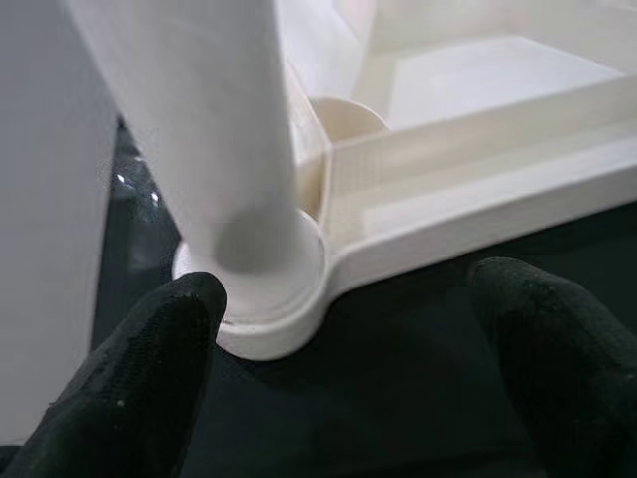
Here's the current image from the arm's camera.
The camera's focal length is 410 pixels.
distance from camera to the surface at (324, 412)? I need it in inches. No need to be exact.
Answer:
6 inches
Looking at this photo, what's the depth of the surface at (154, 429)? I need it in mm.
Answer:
63 millimeters
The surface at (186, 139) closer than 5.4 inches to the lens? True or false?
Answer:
true
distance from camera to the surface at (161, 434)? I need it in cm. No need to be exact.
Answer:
7 centimeters
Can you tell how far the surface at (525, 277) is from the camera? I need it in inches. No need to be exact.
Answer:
3 inches
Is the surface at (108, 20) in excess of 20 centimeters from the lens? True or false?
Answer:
false
